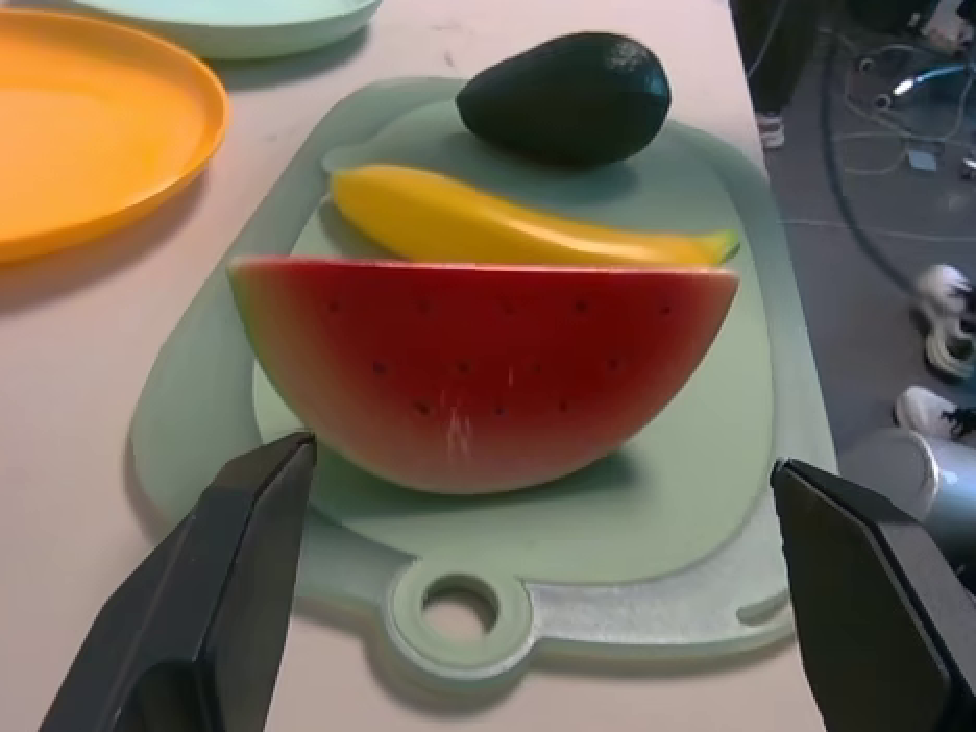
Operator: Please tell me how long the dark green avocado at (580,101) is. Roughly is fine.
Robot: 9 centimeters
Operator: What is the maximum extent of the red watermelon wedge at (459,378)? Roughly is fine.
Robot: 11 centimeters
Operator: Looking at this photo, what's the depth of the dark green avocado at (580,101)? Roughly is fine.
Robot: 34 centimeters
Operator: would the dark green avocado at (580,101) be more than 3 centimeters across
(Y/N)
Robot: Y
